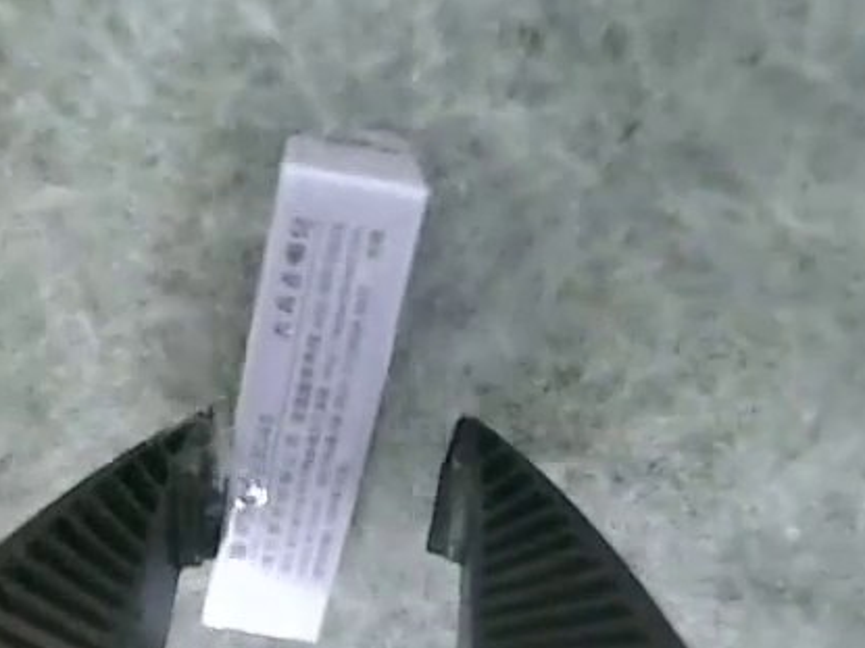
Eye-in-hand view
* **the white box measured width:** 1.7 cm
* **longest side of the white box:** 6.7 cm
